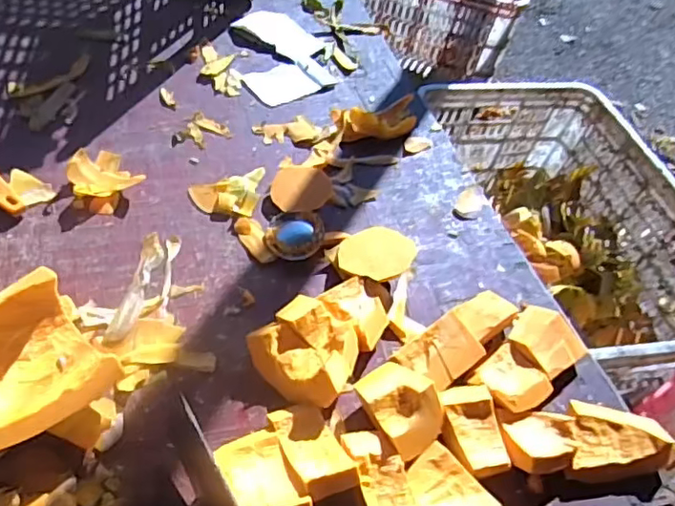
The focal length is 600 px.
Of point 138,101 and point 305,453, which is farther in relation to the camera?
point 138,101

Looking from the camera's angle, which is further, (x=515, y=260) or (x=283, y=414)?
(x=515, y=260)

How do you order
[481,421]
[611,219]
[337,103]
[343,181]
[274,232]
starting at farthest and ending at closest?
[611,219]
[337,103]
[343,181]
[274,232]
[481,421]

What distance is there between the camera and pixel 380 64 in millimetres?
921

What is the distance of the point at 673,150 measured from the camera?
1.534m

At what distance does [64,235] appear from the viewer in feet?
1.973

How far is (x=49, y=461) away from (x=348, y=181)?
1.464 feet

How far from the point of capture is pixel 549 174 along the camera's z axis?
1.220 m

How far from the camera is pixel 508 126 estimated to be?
1142 millimetres

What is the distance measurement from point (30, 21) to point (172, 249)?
1.680ft

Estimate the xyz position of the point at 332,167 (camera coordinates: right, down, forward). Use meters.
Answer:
(-0.007, -0.107, 0.743)

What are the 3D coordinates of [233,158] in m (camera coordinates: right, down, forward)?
(-0.129, -0.117, 0.721)

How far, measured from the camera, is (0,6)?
863 millimetres

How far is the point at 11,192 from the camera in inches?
24.22

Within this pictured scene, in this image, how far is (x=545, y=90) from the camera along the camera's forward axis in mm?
1104

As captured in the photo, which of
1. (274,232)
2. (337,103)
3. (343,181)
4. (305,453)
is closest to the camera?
(305,453)

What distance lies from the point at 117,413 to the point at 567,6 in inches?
77.02

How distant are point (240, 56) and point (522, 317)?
1.779 feet

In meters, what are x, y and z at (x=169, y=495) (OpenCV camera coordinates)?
(-0.132, 0.190, 0.463)

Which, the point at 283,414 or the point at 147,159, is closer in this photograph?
the point at 283,414

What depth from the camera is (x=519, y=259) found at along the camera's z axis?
2.308 ft

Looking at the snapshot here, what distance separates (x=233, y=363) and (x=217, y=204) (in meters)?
0.200

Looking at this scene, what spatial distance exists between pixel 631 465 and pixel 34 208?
0.626 metres
